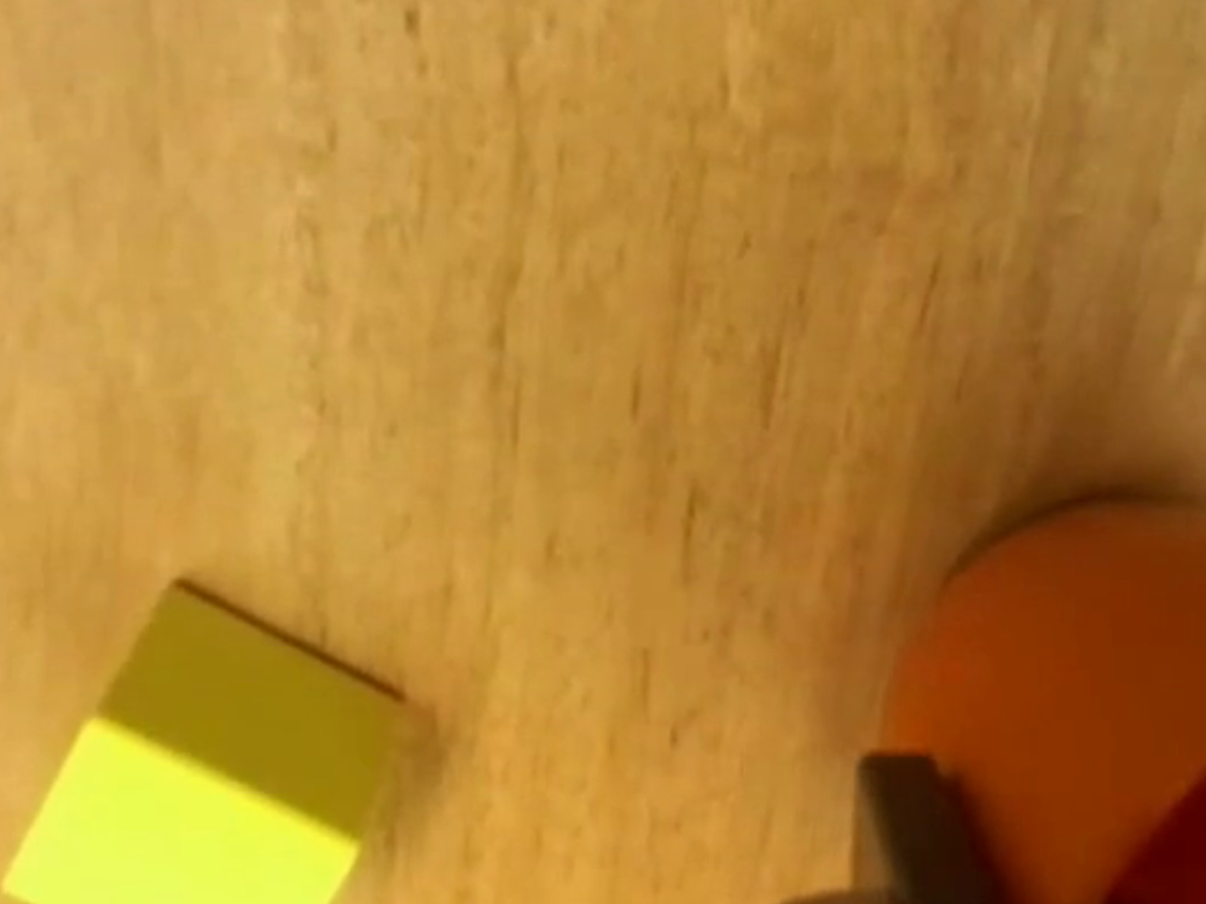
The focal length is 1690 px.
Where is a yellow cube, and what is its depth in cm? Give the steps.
Location: (187, 852)
Endpoints: (81, 732), (347, 869)
Apparent size = √((347 − 81)² + (869 − 732)²) = 299 px
Actual size ≈ 3.3 cm
Distance from the camera = focal length × actual size / apparent size = 1690 × 3.3 / 299 = 18.7 cm
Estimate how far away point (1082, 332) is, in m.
0.194
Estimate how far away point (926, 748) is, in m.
0.180
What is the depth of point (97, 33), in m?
0.179
